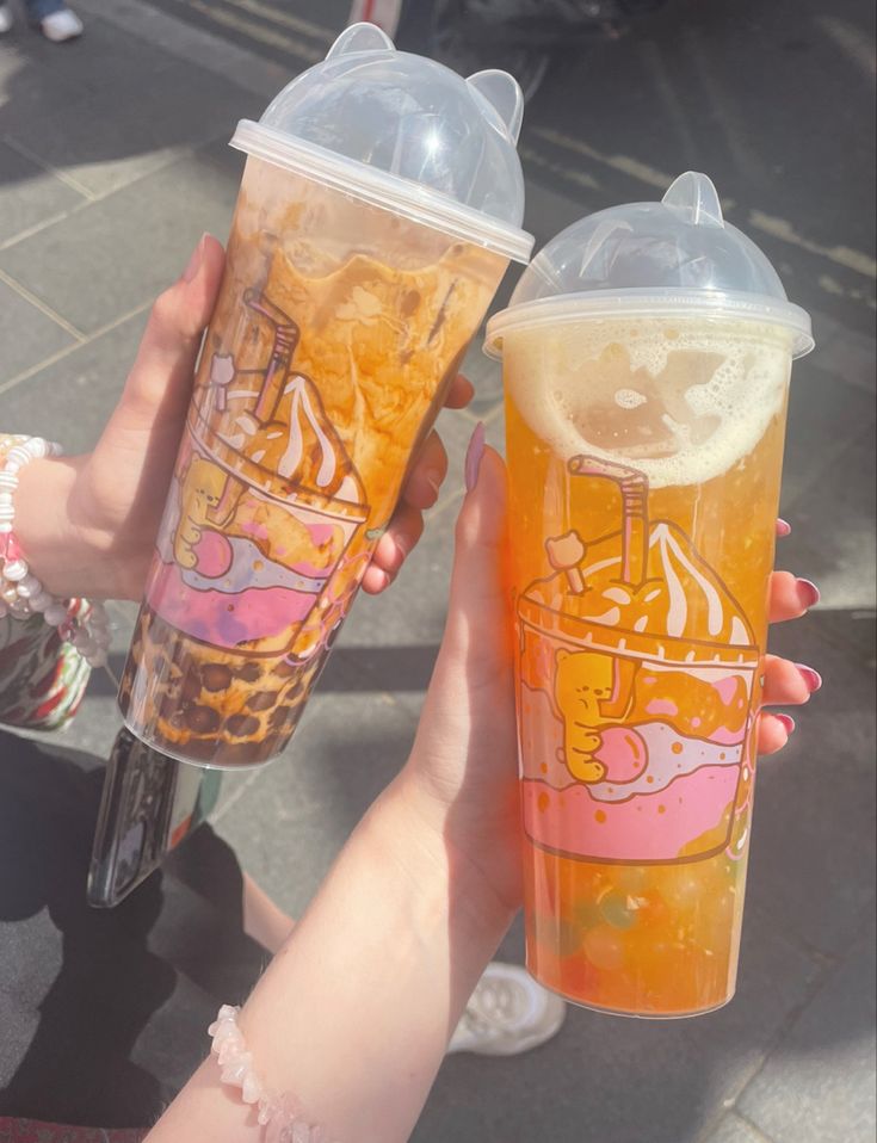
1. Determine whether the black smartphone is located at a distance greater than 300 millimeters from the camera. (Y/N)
Y
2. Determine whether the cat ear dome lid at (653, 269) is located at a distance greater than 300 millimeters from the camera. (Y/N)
Y
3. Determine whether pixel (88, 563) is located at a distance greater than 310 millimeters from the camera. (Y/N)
Y
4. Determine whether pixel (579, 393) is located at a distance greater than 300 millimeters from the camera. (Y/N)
Y
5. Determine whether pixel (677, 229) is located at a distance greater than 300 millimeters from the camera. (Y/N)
Y
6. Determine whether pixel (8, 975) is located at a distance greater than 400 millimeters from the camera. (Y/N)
Y
